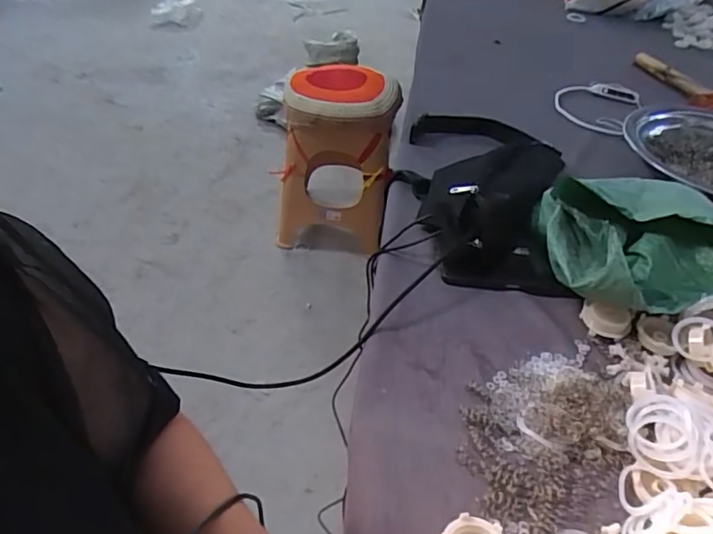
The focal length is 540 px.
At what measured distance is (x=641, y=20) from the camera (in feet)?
5.32

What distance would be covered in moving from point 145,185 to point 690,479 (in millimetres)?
1934

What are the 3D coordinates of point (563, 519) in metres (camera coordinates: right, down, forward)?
(0.174, 0.213, 0.456)

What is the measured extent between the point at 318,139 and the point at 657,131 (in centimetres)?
83.6

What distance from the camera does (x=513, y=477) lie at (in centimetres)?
47.5

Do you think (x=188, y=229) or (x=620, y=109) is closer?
(x=620, y=109)

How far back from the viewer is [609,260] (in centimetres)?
57.5

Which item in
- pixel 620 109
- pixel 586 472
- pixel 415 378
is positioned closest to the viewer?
pixel 586 472

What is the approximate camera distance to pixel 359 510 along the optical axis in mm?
466

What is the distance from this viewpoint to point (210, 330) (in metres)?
1.53

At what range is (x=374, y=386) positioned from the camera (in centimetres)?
56.0

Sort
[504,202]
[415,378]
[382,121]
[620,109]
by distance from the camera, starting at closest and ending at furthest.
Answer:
[415,378] → [504,202] → [620,109] → [382,121]

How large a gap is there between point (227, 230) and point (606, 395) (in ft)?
4.84

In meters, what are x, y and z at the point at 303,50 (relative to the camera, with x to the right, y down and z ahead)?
(-0.253, -1.039, 2.590)

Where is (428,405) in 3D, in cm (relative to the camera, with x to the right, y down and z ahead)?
(7.3, 14.0, 54.6)

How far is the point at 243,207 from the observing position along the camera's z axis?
6.386 ft

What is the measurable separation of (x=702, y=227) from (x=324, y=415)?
0.90m

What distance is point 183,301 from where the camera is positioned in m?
1.62

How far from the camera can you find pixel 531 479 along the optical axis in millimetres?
478

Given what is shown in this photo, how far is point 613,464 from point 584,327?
172mm

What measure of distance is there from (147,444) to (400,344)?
320 mm

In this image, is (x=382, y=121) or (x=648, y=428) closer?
(x=648, y=428)
